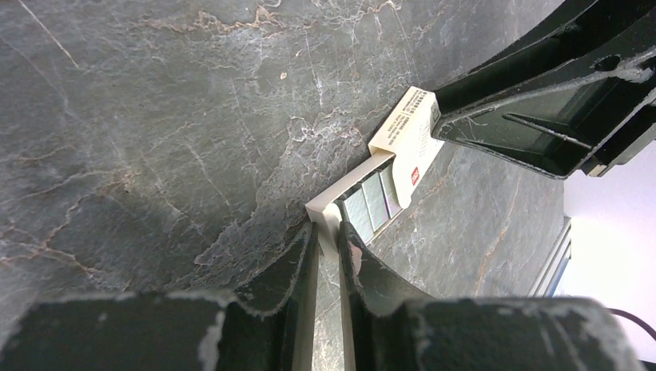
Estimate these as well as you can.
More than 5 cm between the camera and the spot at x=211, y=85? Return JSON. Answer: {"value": true}
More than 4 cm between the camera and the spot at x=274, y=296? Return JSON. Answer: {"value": true}
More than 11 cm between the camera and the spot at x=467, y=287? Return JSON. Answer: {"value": true}
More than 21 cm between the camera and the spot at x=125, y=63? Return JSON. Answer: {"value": false}
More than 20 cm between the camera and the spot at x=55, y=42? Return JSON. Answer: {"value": false}
